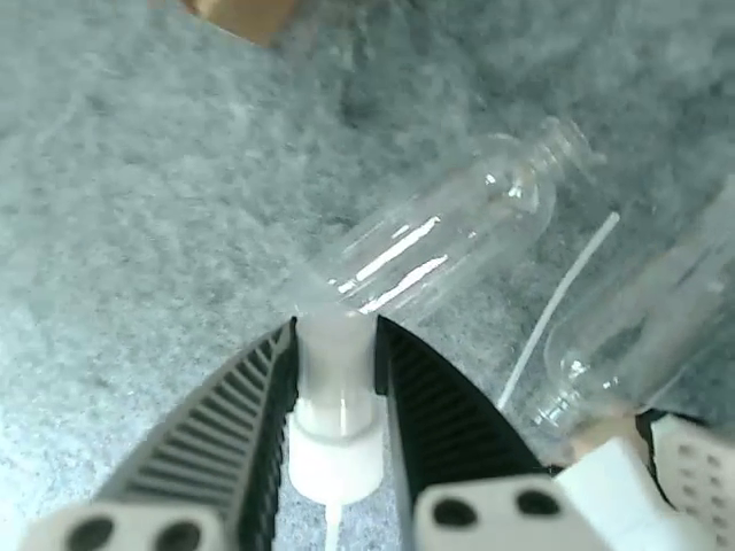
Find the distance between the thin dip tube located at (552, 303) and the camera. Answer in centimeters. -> 20.6 cm
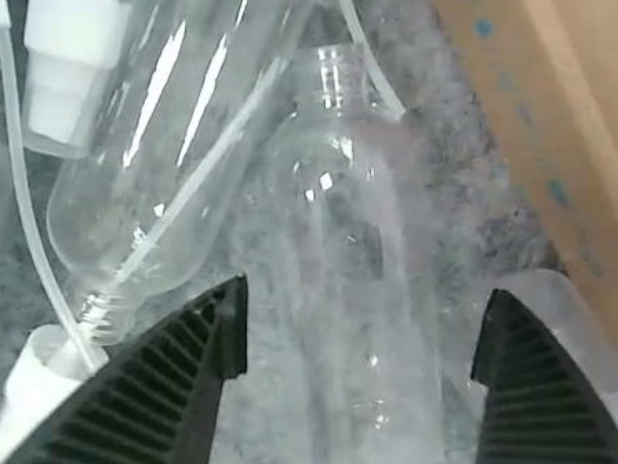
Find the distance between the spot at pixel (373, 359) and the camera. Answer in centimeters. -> 19.1 cm
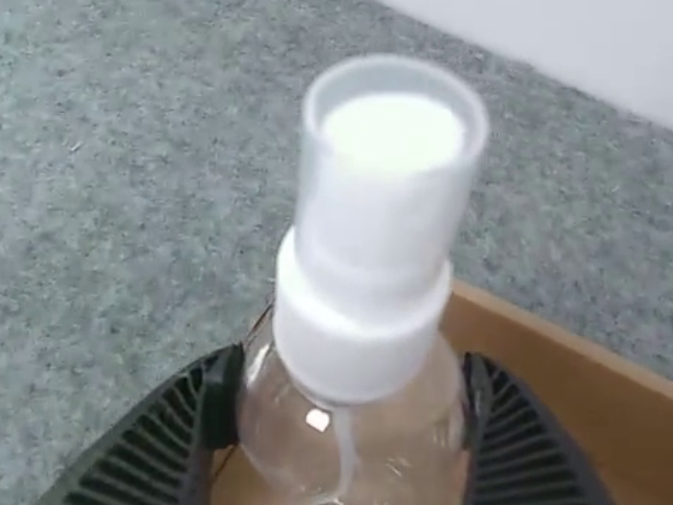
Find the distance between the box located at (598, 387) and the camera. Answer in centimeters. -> 16.8 cm
